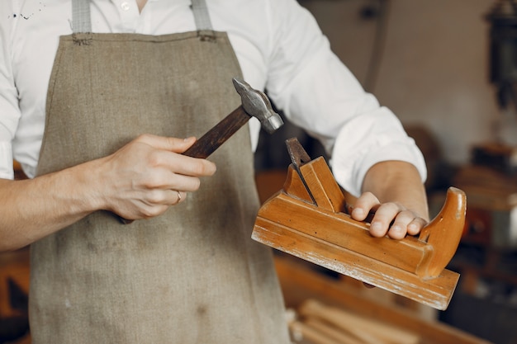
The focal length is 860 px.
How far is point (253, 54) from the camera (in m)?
1.218
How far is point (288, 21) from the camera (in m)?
1.254
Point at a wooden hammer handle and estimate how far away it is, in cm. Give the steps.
Location: (213, 139)
Edges: (120, 221), (244, 112)
Size in the image = sqrt((244 - 120)**2 + (221 - 112)**2) = 165 px
True size ~ 19.1 cm
Depth = focal length * true size / size in the image = 860 * 19.1 / 165 = 99.6 cm
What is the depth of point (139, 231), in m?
1.133
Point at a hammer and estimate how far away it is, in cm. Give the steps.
Location: (234, 122)
Edges: (119, 216), (266, 97)
Size in the image = sqrt((266 - 119)**2 + (216 - 97)**2) = 189 px
True size ~ 21.6 cm
Depth = focal length * true size / size in the image = 860 * 21.6 / 189 = 98.3 cm
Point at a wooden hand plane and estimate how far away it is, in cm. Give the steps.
Location: (351, 239)
Edges: (265, 201), (458, 274)
Size in the image = sqrt((458 - 265)**2 + (274 - 201)**2) = 206 px
True size ~ 23.9 cm
Depth = focal length * true size / size in the image = 860 * 23.9 / 206 = 99.8 cm
